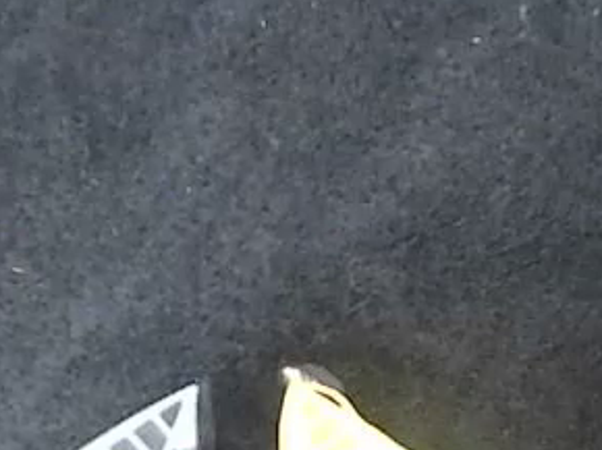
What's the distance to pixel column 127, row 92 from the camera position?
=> 12.6 cm
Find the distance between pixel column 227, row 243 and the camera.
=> 12.8 cm
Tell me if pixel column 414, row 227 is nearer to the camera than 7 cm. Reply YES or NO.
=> NO
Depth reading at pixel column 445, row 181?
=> 12.8 cm
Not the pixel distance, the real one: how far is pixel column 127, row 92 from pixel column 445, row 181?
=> 4.4 cm
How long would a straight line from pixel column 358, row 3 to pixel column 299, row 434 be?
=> 5.7 cm
